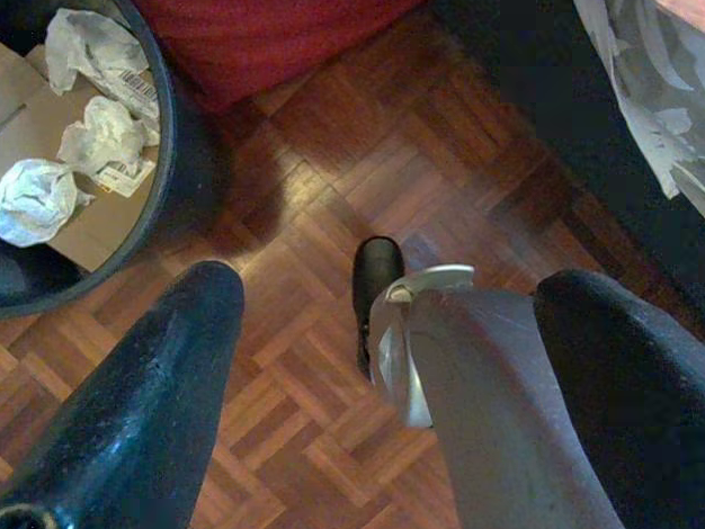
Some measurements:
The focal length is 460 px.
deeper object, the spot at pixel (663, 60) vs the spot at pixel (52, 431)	the spot at pixel (663, 60)
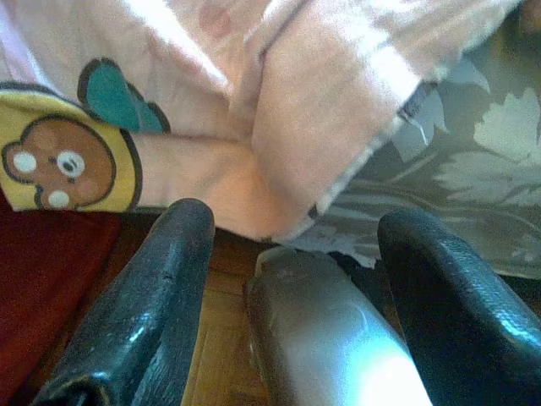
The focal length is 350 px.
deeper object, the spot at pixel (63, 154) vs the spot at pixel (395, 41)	the spot at pixel (63, 154)
